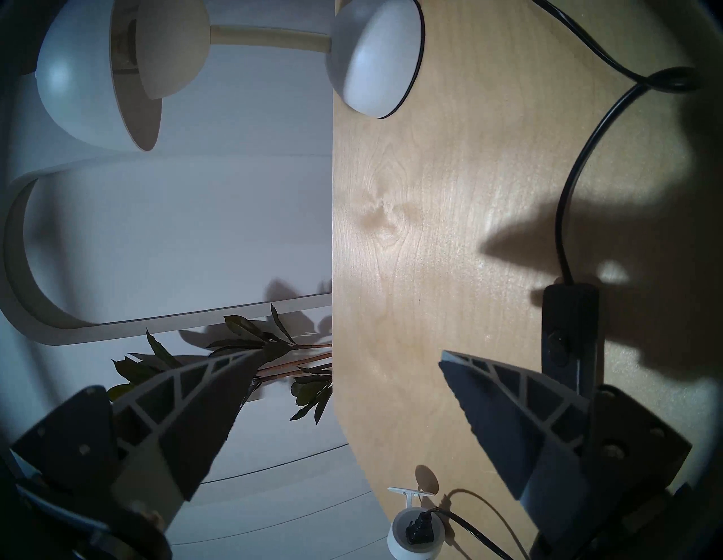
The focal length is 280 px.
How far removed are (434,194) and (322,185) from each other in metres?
1.414

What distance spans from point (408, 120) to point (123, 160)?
59.35 inches

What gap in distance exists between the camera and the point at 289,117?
1240 mm

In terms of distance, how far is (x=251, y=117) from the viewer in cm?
117.3

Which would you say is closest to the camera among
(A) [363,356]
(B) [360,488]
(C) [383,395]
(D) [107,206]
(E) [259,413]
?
(C) [383,395]

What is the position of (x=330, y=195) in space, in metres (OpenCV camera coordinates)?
(-0.153, -0.479, 1.567)

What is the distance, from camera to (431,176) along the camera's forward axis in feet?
0.709

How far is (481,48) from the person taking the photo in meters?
0.151

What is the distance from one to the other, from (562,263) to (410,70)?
7.57 inches

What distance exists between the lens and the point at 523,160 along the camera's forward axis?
0.144 meters

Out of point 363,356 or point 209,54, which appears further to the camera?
point 209,54

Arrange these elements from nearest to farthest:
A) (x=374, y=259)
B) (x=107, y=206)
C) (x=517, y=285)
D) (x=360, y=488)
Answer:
(x=517, y=285) → (x=374, y=259) → (x=107, y=206) → (x=360, y=488)

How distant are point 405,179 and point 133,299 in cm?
159.5

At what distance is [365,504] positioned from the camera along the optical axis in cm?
220.1

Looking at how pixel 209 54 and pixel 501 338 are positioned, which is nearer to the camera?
pixel 501 338

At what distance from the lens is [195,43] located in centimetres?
16.3

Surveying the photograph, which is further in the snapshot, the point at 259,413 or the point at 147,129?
the point at 259,413

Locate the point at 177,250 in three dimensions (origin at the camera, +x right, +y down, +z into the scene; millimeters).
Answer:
(-905, -139, 1311)

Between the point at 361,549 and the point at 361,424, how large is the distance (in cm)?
294.1

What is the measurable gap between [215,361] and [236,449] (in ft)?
6.883

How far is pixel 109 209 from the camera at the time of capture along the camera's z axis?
44.70 inches

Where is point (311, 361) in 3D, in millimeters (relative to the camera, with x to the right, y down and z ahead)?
(-234, 424, 1386)

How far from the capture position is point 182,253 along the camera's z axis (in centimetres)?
132.3
